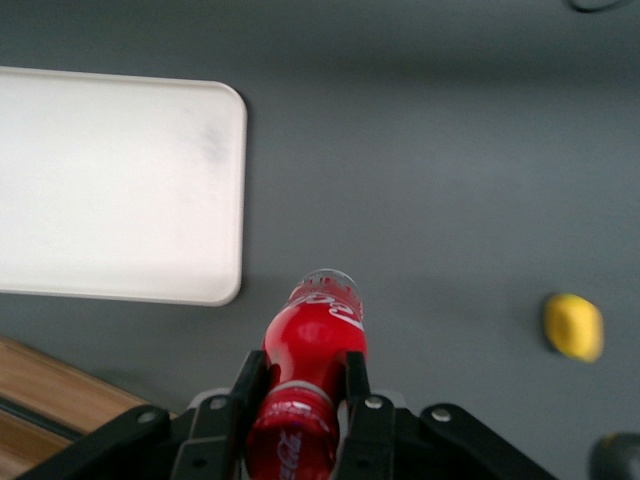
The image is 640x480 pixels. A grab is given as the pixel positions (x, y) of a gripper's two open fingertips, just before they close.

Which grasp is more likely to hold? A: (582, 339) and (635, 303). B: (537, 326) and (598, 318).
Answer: B

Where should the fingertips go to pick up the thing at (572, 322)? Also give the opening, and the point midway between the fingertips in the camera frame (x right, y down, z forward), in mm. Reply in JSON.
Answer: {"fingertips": [[535, 325], [599, 322]], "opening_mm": 84, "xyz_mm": [313, 107, 491]}

